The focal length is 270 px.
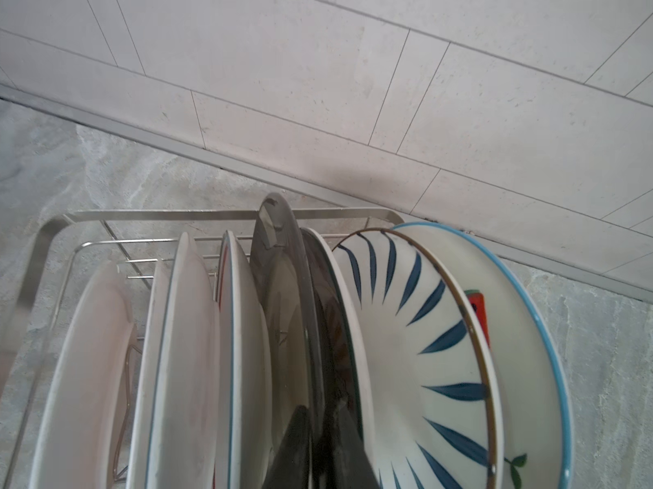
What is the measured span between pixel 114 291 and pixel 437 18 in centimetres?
31.5

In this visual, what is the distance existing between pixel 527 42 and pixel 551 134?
10.0 centimetres

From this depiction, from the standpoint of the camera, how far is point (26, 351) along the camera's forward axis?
25.5 cm

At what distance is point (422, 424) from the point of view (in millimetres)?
153

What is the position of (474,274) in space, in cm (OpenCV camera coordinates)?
(8.6, 1.7, 16.4)

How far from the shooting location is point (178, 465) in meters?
0.094

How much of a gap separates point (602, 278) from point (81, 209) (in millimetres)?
736

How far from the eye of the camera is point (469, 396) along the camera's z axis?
127 millimetres

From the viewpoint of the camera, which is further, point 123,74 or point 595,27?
point 123,74

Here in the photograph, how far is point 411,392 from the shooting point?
0.162 metres

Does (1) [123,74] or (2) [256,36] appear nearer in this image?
(2) [256,36]

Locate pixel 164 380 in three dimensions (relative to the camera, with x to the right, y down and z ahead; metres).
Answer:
(-0.060, 0.047, 0.096)

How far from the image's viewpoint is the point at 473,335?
0.125 meters

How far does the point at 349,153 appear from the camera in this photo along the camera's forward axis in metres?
0.380

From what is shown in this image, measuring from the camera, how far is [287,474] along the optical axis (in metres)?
0.060

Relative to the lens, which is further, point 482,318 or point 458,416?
point 482,318

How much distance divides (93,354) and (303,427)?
120mm
